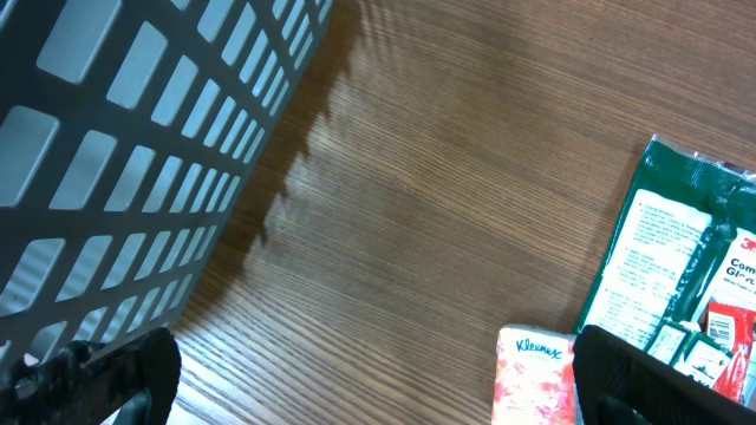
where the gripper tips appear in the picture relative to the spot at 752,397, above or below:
above
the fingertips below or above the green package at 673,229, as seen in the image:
below
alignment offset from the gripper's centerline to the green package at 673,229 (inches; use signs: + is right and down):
[+8.5, +2.4]
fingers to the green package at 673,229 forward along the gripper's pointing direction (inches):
6.9
